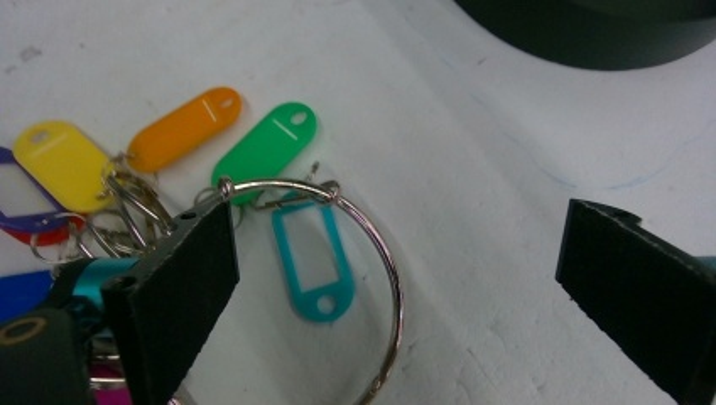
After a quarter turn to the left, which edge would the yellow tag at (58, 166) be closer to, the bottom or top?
bottom
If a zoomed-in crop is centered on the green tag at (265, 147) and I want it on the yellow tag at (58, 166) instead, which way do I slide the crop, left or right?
left
